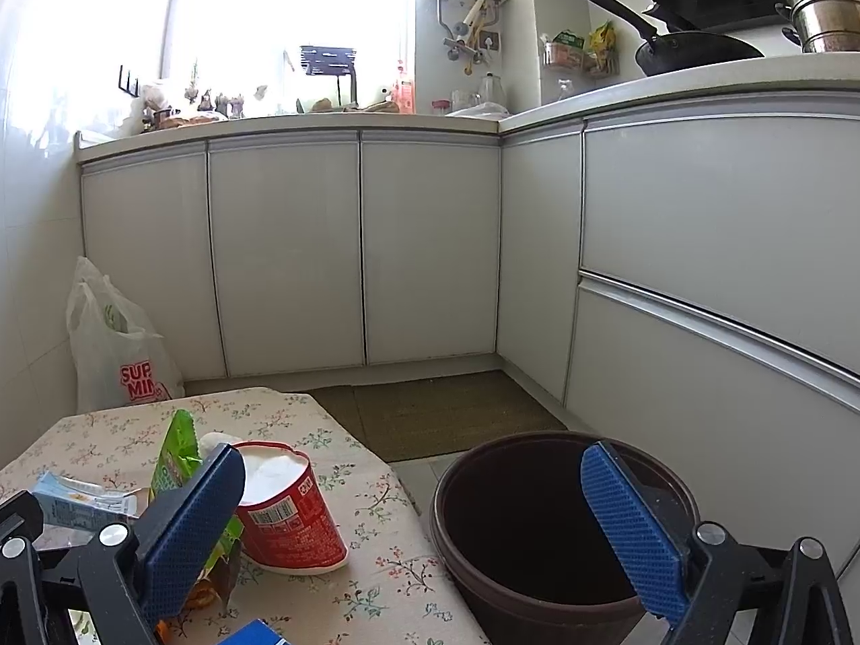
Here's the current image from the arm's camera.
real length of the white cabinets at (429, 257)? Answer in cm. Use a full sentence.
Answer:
The estimate for the length of the white cabinets at (429, 257) is 61.6 cm.
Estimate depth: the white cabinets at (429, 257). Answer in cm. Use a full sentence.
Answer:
The white cabinets at (429, 257) are at a depth of 113.4 cm.
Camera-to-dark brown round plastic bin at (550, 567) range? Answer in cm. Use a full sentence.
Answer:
The estimated depth of the dark brown round plastic bin at (550, 567) from the camera is 48.4 cm.
